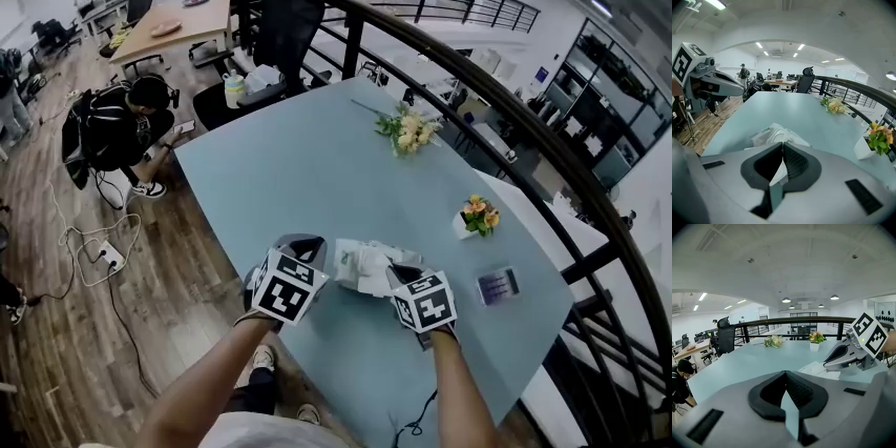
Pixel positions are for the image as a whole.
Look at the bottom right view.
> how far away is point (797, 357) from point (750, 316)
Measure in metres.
About 5.30 m, straight-line.
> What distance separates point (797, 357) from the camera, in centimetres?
Point (797, 357) sits about 39 cm away.
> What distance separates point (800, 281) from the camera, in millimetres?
Roughly 3106 mm.
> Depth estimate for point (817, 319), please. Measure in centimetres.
69 cm or so.
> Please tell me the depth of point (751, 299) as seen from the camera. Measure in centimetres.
The depth is 278 cm.
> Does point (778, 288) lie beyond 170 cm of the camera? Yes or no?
yes
